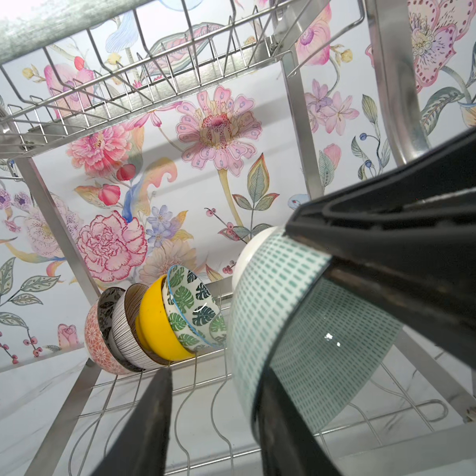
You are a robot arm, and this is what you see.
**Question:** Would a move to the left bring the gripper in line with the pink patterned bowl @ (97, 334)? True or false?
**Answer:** true

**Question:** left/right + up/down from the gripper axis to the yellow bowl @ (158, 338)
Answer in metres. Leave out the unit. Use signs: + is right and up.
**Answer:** [-0.066, -0.160]

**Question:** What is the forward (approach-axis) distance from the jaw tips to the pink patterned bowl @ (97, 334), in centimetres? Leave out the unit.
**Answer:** 17.3

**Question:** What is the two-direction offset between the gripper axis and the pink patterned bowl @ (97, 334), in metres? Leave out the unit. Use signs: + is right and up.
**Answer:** [-0.141, -0.160]

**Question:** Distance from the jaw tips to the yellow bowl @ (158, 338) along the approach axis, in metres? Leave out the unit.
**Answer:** 0.167

